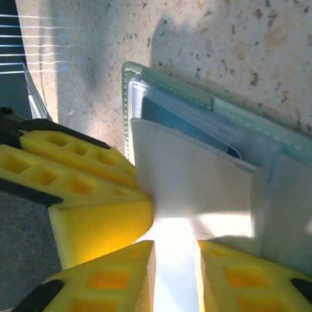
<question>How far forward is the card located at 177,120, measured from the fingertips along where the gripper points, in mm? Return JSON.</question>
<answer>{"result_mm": 23}</answer>
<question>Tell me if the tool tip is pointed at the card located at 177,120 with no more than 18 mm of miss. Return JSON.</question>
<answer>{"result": false}</answer>
